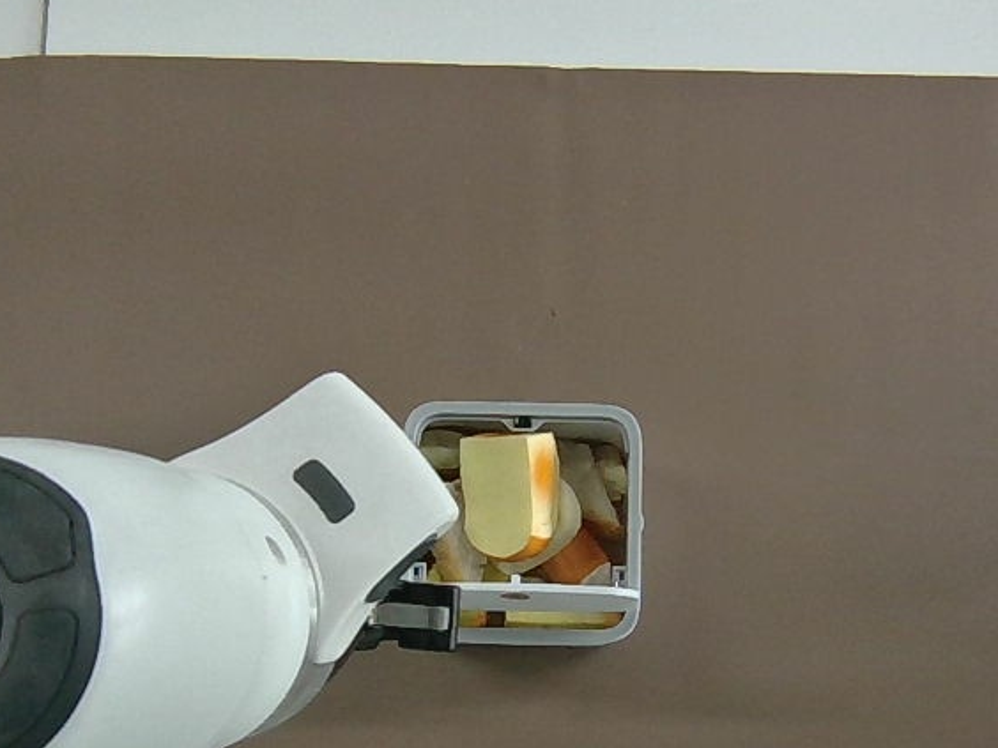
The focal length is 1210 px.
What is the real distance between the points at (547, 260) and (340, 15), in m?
0.254
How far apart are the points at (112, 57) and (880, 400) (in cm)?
63.6
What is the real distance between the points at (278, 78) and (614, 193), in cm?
27.2
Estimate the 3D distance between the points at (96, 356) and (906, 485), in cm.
60.3
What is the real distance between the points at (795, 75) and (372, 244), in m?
0.350
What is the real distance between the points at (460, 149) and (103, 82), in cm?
27.7
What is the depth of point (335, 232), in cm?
91.2
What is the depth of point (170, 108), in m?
0.925
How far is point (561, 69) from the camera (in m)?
0.933
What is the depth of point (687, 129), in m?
0.925
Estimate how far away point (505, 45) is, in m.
0.934
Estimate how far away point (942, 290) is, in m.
0.908
